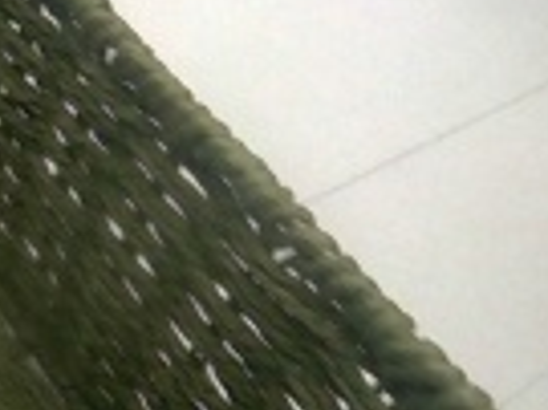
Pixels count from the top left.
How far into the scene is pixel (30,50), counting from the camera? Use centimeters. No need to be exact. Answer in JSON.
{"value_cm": 19}
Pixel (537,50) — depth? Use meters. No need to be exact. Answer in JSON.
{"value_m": 0.42}
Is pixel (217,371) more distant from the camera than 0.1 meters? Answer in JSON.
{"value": true}
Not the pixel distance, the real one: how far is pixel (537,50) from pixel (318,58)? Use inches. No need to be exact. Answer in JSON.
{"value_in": 4}
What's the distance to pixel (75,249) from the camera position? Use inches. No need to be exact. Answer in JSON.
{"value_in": 8}
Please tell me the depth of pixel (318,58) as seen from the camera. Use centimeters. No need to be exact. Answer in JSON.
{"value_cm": 37}
